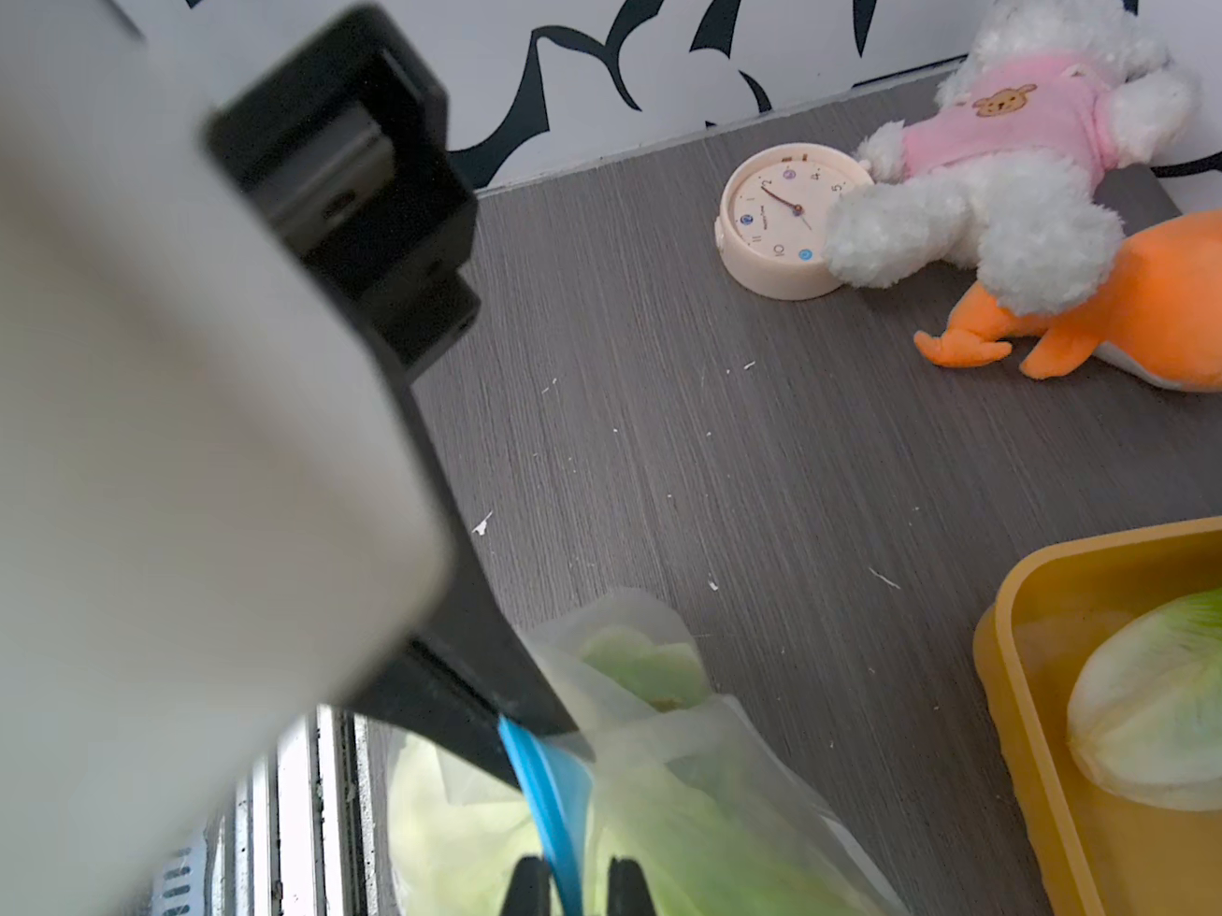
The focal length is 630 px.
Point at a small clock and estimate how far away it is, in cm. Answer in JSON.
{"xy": [791, 180], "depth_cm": 52.5}
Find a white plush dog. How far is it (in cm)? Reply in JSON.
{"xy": [1066, 98], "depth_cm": 43.6}
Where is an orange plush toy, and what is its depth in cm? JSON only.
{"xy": [1209, 308], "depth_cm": 38.1}
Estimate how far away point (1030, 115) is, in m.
0.436
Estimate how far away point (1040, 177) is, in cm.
41.1
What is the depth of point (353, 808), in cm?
42.2
